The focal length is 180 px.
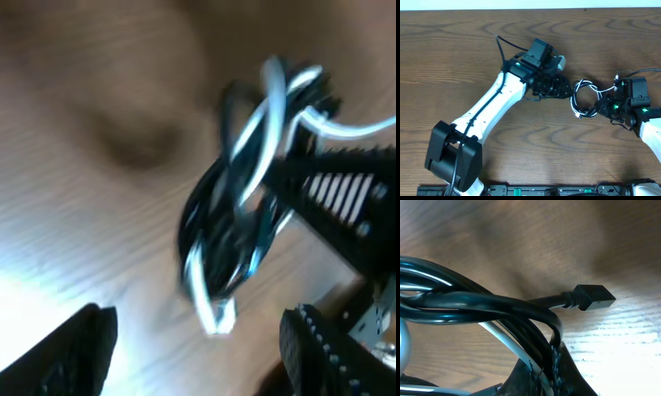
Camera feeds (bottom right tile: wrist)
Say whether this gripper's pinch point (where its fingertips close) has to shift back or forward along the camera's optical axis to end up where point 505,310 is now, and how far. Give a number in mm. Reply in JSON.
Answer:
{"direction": "back", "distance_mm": 23}

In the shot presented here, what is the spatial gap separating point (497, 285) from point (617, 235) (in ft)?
0.422

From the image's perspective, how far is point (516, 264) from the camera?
0.595 feet

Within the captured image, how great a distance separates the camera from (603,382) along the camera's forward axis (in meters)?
0.153

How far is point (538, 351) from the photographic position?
7.9 cm

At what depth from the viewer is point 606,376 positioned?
0.492ft

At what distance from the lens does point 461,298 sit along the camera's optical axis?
0.070m

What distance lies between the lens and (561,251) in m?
0.153

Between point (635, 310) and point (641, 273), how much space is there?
1.11 inches

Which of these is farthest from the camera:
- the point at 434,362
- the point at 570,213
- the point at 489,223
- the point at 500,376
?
the point at 434,362

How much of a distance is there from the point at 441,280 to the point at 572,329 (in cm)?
11.9

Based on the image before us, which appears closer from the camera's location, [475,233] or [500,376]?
[475,233]

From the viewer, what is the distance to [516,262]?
180mm

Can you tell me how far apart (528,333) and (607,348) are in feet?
0.317

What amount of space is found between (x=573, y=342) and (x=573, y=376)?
10.5 cm

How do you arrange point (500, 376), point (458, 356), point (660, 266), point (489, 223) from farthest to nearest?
point (458, 356), point (500, 376), point (489, 223), point (660, 266)

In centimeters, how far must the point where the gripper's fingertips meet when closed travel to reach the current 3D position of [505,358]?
13.1

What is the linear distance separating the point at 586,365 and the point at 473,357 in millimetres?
160

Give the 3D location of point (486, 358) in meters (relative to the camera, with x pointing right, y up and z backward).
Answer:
(-0.057, -0.079, -0.235)

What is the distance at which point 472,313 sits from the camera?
0.237 feet

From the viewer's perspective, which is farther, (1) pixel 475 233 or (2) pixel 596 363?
(1) pixel 475 233

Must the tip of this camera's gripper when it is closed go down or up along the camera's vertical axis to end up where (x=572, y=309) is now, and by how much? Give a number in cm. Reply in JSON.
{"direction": "up", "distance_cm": 2.5}

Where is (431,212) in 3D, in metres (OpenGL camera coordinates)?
(-0.133, 0.115, -0.242)

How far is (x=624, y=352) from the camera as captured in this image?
0.138 metres

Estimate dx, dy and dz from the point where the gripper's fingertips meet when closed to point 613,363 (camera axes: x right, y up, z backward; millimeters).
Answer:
(65, -21, -50)

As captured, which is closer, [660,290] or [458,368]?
[660,290]

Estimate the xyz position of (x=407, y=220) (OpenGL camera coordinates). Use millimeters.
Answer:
(-190, 119, -280)
